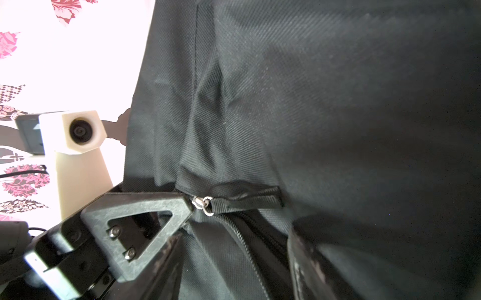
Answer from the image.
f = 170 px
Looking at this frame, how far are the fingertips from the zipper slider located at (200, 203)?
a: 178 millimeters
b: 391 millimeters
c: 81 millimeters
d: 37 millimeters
d
